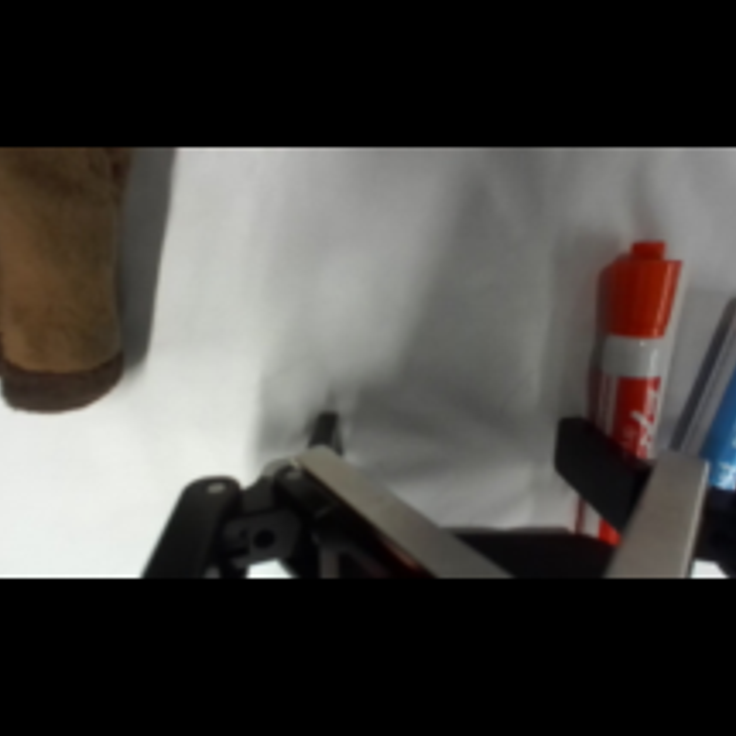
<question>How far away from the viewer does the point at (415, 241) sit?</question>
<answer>133mm</answer>
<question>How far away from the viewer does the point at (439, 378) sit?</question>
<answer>143mm</answer>
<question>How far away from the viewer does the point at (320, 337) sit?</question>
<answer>140mm</answer>
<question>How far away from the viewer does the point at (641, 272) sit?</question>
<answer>119mm</answer>
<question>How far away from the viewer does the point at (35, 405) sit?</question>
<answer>115mm</answer>
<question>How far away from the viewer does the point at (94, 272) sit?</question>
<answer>111mm</answer>
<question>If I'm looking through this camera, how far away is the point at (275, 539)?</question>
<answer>102mm</answer>
